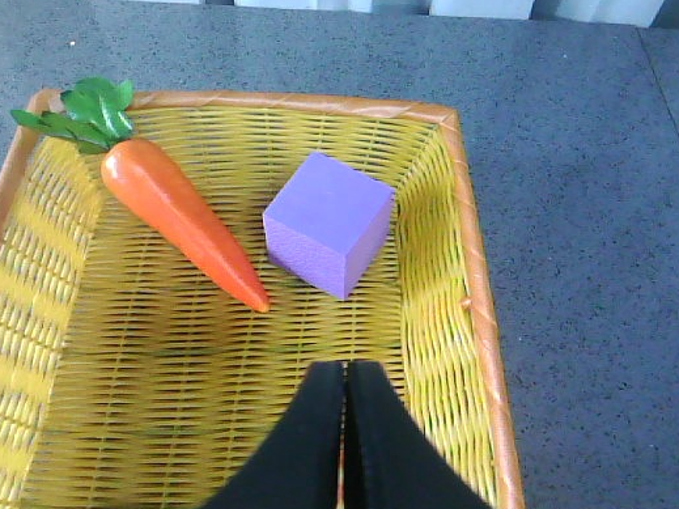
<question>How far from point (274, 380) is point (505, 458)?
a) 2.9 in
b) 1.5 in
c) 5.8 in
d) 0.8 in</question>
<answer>c)</answer>
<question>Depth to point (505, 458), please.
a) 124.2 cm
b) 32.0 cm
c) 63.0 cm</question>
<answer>b)</answer>
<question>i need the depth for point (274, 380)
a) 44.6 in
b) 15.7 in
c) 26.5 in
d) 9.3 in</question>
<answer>b)</answer>
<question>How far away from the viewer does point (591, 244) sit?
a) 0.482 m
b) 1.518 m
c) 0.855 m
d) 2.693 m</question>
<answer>a)</answer>
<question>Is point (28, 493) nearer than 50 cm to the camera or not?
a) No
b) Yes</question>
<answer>b)</answer>
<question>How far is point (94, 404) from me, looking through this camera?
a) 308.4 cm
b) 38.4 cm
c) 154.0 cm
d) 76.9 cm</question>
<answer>b)</answer>
